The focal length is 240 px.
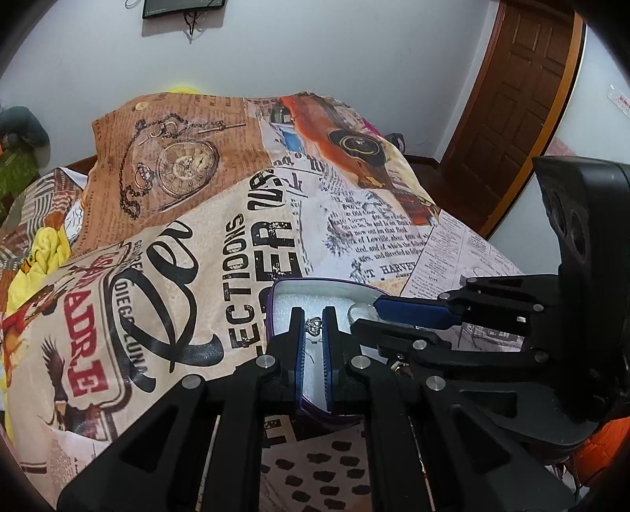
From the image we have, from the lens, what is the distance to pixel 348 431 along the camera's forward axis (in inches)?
4.57

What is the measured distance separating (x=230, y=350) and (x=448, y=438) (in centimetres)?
14.9

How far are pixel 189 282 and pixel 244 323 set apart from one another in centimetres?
7.2

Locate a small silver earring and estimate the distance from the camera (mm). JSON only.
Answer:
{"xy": [314, 325], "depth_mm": 148}

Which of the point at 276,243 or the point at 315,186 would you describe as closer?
the point at 276,243

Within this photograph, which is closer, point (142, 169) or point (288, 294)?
point (288, 294)

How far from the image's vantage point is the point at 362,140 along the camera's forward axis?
0.587 meters

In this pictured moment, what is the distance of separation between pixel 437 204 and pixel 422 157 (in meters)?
0.661

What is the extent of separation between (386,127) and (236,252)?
5.767ft

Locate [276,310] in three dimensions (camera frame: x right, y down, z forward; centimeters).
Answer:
(-2.5, 3.6, 15.0)

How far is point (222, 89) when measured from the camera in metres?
0.986

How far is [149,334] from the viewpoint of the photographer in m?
0.153

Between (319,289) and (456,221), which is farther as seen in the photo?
(456,221)

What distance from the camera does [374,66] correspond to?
3.759 ft

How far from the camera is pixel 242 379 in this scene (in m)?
0.068

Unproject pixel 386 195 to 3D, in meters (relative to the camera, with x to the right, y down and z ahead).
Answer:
(0.100, -0.082, 0.323)

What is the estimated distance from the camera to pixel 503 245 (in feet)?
3.226

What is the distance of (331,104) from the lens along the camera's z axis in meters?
0.622
